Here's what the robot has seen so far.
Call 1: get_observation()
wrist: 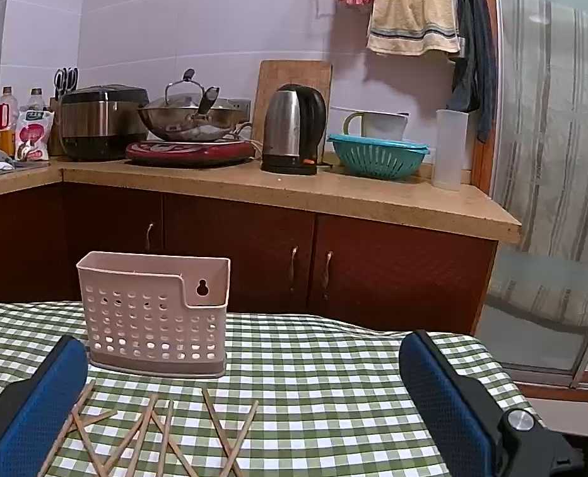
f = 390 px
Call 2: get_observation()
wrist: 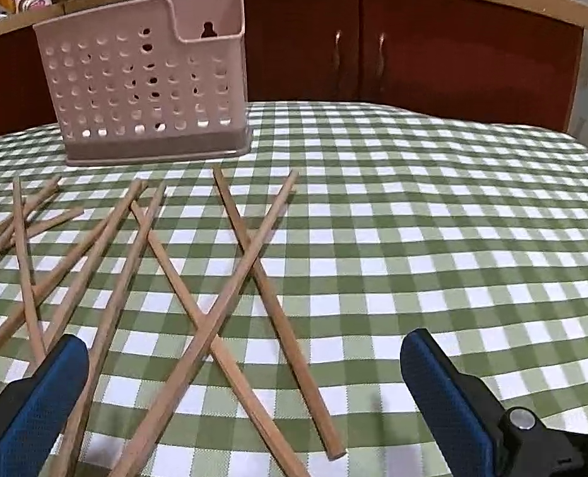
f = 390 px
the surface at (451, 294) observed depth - 19.6cm
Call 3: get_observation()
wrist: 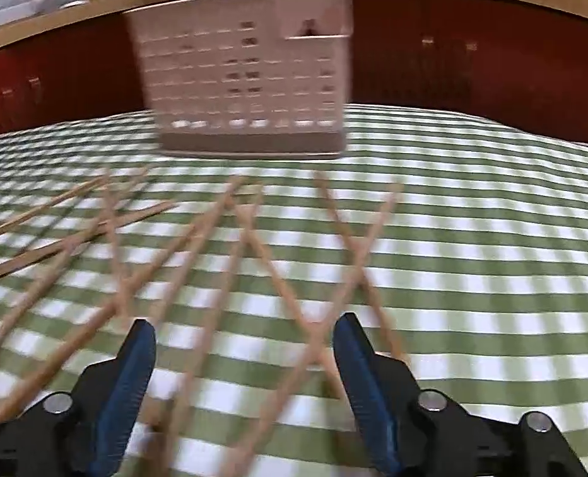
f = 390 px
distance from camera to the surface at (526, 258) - 21.3cm
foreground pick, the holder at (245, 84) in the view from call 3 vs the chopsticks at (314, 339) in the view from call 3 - the chopsticks
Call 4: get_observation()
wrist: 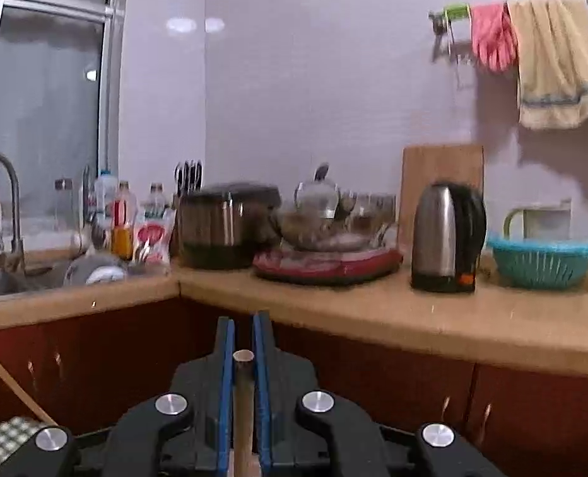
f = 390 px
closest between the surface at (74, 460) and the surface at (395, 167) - the surface at (74, 460)
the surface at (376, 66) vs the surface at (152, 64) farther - the surface at (152, 64)
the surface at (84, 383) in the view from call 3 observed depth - 8.0cm
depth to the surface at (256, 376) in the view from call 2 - 15.7cm
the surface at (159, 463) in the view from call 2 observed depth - 12.2cm
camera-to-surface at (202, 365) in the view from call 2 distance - 16.0cm
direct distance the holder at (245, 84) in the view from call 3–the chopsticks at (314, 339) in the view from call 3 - 21.4cm
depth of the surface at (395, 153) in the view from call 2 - 33.3cm
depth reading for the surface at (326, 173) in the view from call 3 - 30.8cm
